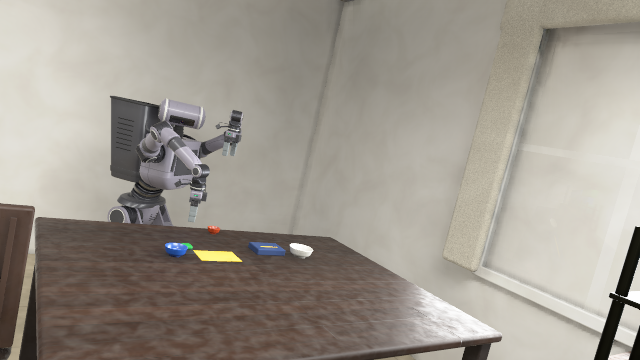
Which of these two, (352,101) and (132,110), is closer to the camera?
(132,110)

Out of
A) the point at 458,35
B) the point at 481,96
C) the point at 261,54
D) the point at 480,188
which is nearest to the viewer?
the point at 480,188

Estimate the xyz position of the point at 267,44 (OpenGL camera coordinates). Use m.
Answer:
(-0.480, 1.239, -3.981)

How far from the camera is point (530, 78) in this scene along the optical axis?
2466 millimetres

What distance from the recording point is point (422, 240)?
3.123 meters

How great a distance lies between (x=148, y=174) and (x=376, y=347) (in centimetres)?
157.7

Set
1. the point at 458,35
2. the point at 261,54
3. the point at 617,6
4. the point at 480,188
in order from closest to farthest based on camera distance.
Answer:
the point at 617,6 < the point at 480,188 < the point at 458,35 < the point at 261,54

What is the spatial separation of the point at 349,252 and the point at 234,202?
194.7 cm

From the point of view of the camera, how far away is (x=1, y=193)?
3126 millimetres

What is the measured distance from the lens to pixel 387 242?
3405 millimetres

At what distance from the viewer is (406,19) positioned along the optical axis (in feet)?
11.682

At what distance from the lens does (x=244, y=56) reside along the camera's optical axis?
3.887 meters

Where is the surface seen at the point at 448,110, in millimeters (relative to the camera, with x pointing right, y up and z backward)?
(910, 492, -3085)

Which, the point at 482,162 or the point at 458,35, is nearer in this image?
the point at 482,162

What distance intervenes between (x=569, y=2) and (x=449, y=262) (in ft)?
5.483

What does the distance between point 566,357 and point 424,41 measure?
2325 millimetres

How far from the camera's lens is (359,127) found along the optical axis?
387.4 cm

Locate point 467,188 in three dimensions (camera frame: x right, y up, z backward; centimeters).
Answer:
(90.1, -5.2, -265.9)

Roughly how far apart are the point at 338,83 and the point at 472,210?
2.098m

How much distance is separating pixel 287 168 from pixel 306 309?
9.545 ft

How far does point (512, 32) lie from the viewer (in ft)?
8.358

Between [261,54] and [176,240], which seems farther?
[261,54]

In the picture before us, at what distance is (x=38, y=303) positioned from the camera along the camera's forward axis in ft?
3.853
